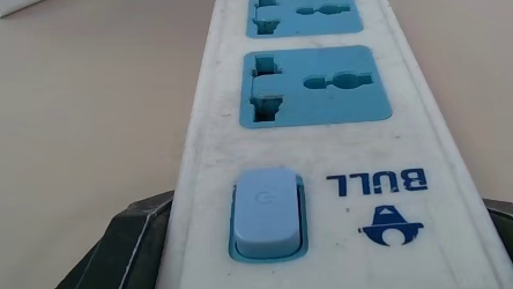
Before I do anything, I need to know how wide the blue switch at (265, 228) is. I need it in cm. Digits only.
1.0
